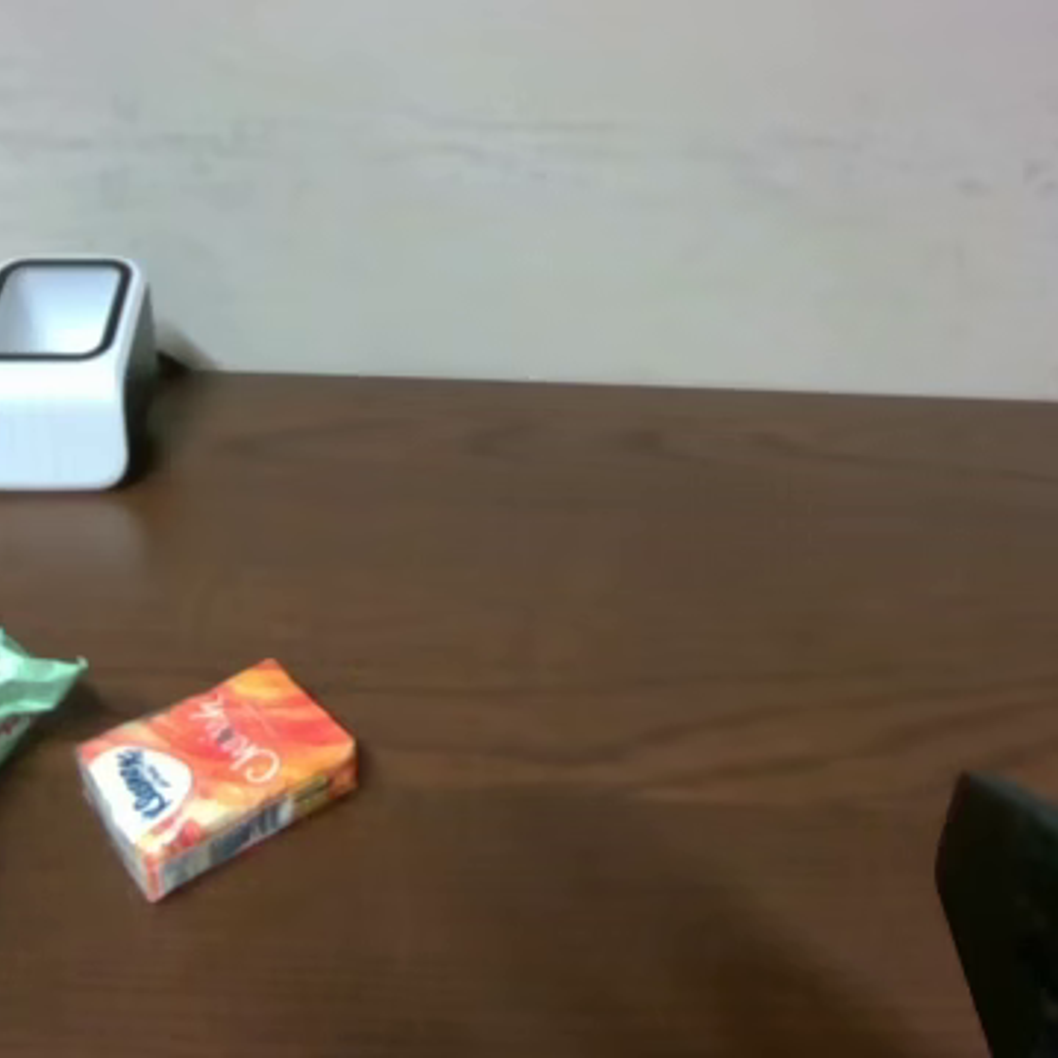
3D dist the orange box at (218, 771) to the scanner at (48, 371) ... 25.7 cm
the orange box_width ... 7.3 cm
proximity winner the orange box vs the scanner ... the orange box
